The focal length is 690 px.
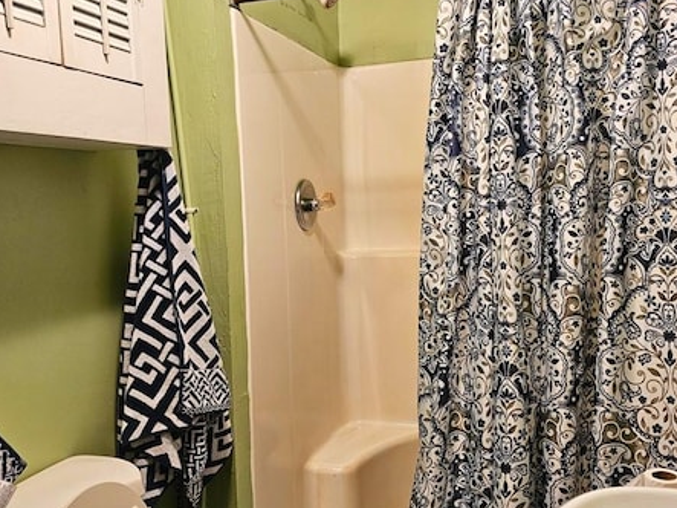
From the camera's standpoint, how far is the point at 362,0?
250 cm

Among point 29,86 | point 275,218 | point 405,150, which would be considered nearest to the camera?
point 29,86

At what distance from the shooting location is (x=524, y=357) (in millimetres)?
1624

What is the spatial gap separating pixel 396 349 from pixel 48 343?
1402 mm

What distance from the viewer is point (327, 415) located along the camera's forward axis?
2396 millimetres

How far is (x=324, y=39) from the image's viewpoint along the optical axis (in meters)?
2.42

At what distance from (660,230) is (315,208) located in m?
1.09

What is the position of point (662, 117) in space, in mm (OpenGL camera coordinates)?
(713, 301, -1503)

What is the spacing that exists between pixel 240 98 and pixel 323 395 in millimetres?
1062

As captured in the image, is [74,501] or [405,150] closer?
[74,501]

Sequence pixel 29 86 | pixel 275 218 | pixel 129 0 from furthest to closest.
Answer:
pixel 275 218 > pixel 129 0 > pixel 29 86

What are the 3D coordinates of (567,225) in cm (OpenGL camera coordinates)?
(53, 6, -157)

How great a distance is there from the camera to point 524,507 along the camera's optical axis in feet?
5.29

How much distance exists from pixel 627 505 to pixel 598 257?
714mm

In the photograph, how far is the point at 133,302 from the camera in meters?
1.51

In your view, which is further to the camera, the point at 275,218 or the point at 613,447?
the point at 275,218

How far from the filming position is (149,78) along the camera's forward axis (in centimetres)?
140

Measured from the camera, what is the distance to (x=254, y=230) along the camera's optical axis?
1874mm

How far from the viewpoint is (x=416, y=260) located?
249 centimetres

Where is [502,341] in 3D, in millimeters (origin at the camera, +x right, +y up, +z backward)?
(389, -209, -1624)

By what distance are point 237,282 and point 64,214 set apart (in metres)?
0.48

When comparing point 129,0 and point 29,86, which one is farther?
point 129,0

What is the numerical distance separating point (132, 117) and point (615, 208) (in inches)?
41.6
